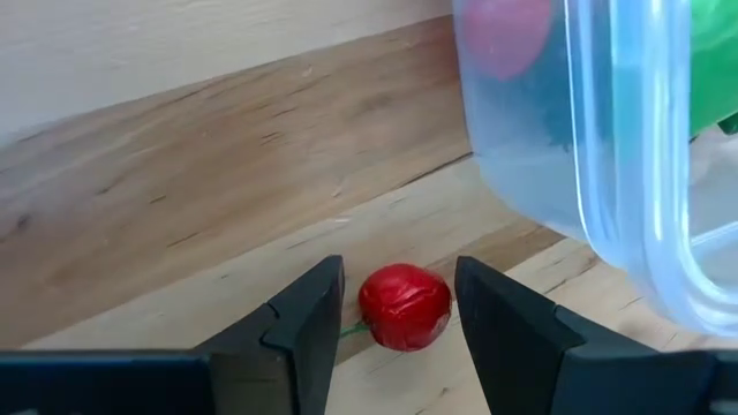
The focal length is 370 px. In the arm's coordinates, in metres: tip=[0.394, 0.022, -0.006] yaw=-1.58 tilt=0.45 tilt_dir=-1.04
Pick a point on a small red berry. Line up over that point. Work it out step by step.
Small red berry: pixel (404, 304)
Where the gripper would land: (406, 276)
Offset right in the picture ~ -0.004 m
Offset up in the picture ~ -0.006 m
Picture right, in the arm's axes = (cos(yaw), sin(yaw)) = (cos(-1.58), sin(-1.58)) = (-0.009, -1.000)
Picture up, in the arm's axes = (-sin(yaw), cos(yaw)) = (1.000, -0.009)
Move = offset right * picture right + offset up * picture up = -0.004 * (-0.009, -1.000) + (-0.006) * (1.000, -0.009) = (-0.006, 0.004) m
Target = tip + move = (0.394, 0.022) + (-0.006, 0.004) = (0.388, 0.026) m
Length of the move = sqrt((-0.006)**2 + 0.004**2) = 0.007 m
Lined up before moving (within 0.02 m)? 0.007 < 0.02, so yes
